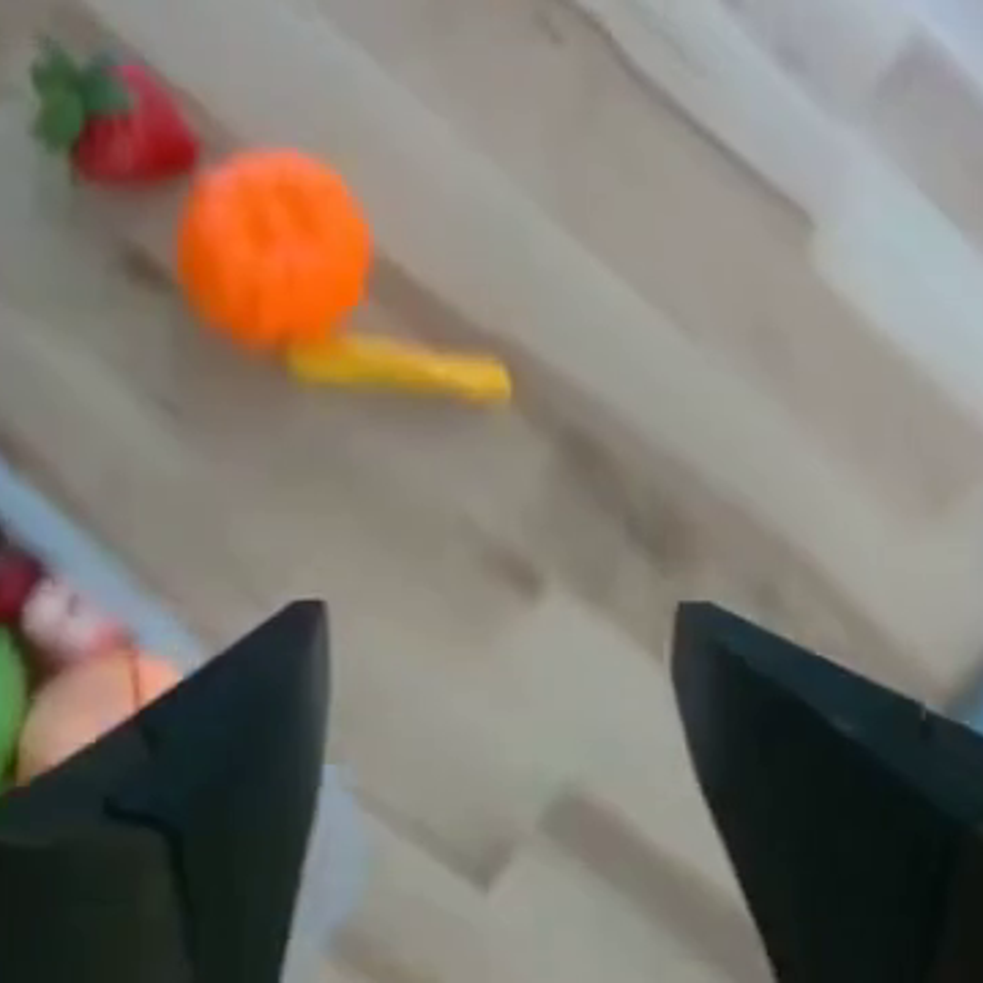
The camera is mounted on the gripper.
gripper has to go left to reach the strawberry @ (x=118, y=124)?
yes
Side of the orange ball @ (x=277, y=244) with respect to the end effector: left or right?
That's left.
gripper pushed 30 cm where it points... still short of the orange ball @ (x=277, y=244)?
no
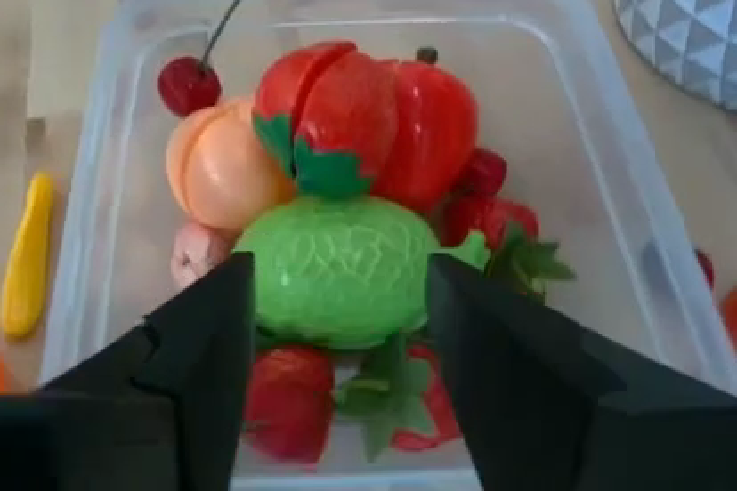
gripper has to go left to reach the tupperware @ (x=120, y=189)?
yes
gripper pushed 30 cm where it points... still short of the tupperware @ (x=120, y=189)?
no
